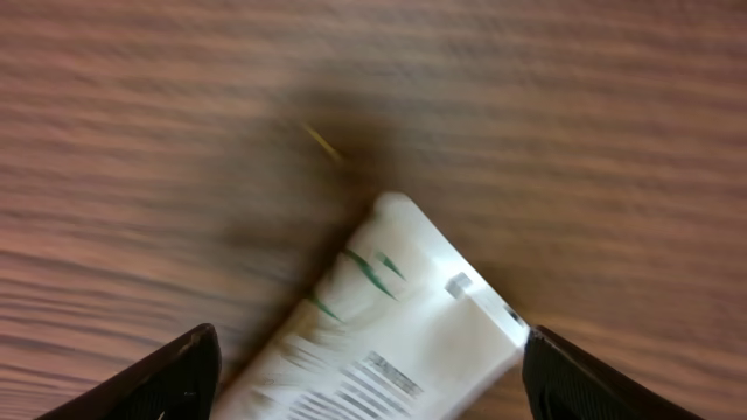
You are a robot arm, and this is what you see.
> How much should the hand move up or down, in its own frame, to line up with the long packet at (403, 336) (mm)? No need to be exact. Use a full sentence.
For the arm to point straight at the long packet at (403, 336), its up/down shift in the tool frame is 25 millimeters down.
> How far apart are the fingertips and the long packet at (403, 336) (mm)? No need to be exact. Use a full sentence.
The distance from the fingertips to the long packet at (403, 336) is 41 millimeters.
